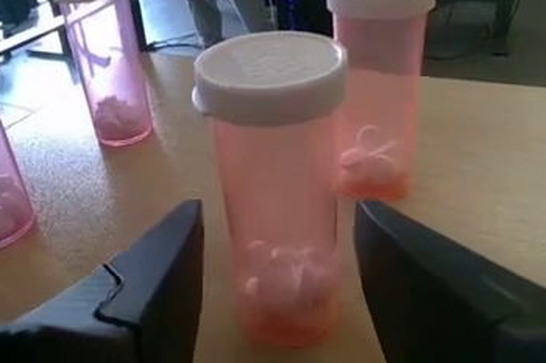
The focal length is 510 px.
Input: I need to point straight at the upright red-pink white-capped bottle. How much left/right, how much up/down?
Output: The move is 0.5 centimeters to the left and 1.7 centimeters up.
